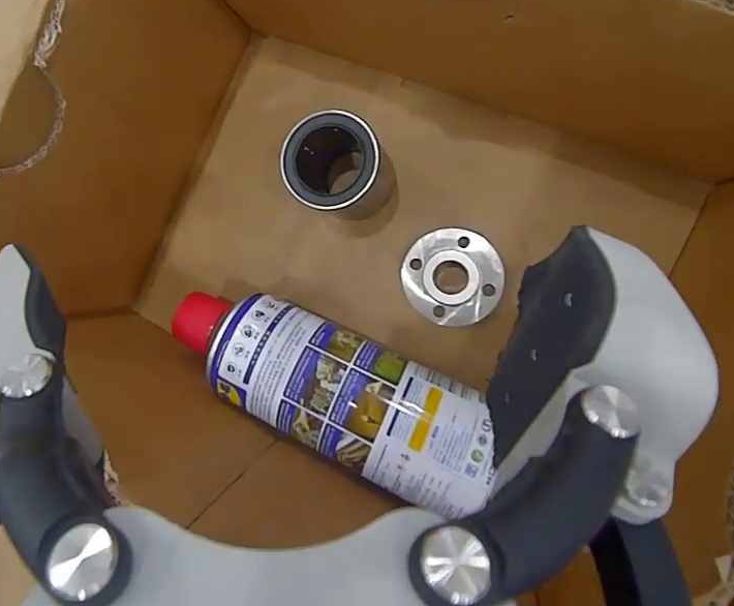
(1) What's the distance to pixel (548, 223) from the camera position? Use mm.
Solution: About 285 mm.
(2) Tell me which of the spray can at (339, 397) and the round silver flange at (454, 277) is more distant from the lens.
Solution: The round silver flange.
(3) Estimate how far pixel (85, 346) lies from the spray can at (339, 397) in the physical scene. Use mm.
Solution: About 143 mm.
